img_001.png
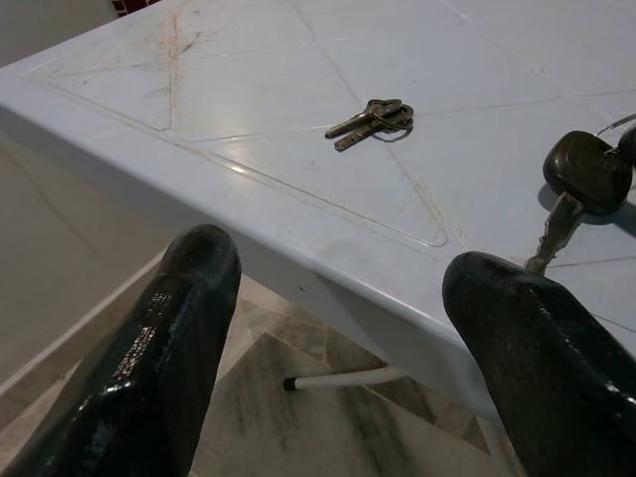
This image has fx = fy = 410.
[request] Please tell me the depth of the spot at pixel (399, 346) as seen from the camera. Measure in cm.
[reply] 15.4 centimeters
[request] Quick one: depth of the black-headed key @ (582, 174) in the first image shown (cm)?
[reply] 16.3 centimeters
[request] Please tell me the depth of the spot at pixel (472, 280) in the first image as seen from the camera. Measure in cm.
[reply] 9.2 centimeters
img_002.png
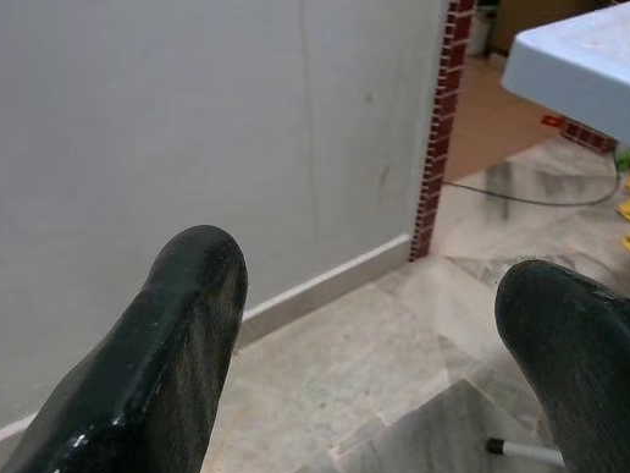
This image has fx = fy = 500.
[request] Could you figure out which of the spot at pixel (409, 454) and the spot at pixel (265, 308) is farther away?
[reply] the spot at pixel (265, 308)
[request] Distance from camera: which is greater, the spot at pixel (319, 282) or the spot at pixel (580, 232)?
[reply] the spot at pixel (580, 232)
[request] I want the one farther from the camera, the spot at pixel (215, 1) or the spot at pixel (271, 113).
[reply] the spot at pixel (271, 113)
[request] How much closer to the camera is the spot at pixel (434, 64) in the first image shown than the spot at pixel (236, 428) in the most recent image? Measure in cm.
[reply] 67.5 centimeters
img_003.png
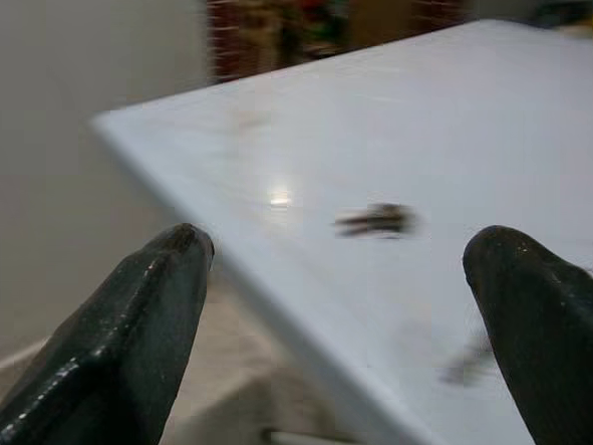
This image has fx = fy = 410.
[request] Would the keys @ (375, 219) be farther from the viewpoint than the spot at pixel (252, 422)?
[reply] no
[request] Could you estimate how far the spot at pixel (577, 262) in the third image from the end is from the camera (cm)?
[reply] 15.1 centimeters
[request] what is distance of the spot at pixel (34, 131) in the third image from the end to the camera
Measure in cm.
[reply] 26.9 centimeters
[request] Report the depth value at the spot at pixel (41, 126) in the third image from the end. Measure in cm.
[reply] 25.9 centimeters
